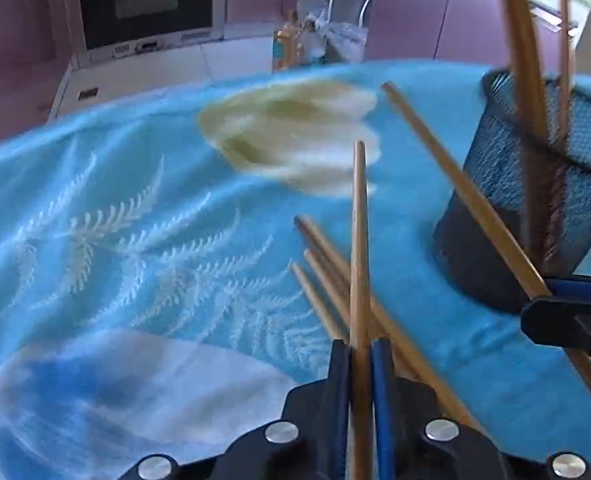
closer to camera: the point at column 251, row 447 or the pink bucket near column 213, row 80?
not found
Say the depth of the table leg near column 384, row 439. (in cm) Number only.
table leg not visible
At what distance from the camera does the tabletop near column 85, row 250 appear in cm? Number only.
19.8
